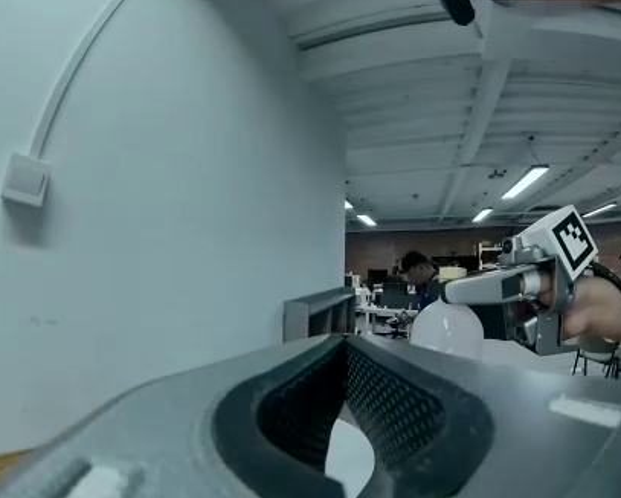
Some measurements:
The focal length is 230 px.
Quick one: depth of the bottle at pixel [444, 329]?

0.198 m.

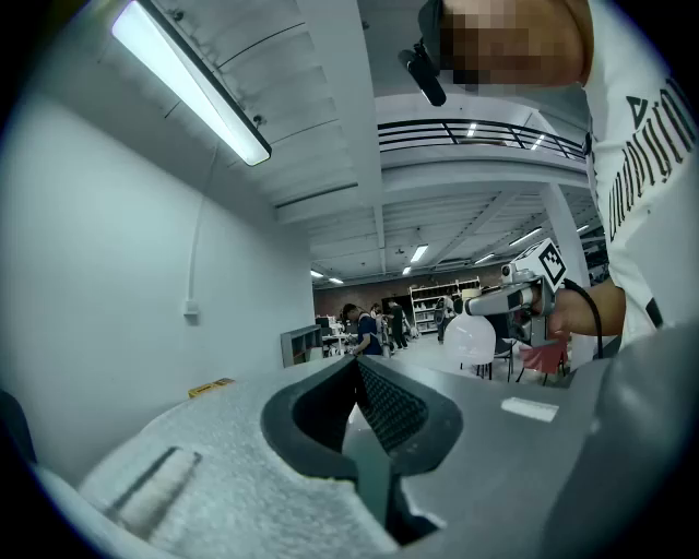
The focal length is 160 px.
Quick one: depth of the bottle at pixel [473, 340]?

0.192 m.

